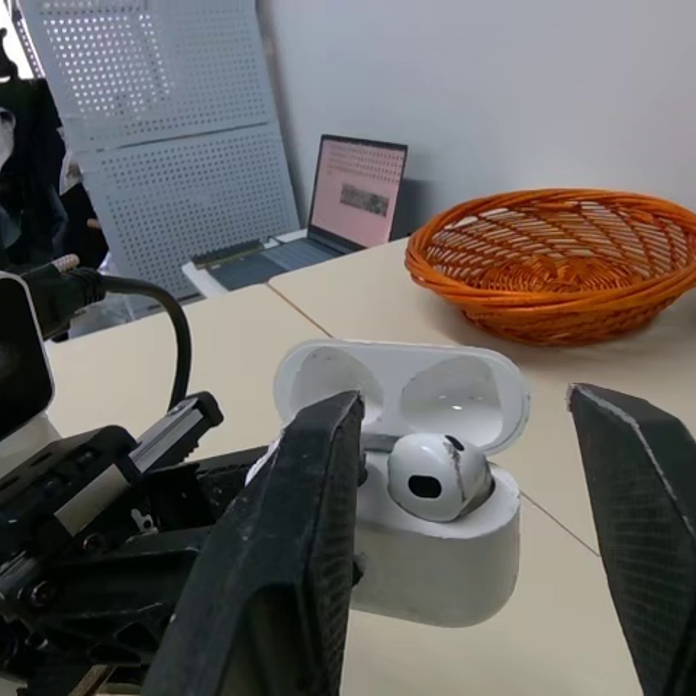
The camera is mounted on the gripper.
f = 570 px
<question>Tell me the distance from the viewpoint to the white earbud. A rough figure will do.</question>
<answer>In this image, the depth of the white earbud is roughly 10 centimetres.</answer>
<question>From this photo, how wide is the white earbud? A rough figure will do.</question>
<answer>The span of the white earbud from edge to edge is 2 centimetres.</answer>
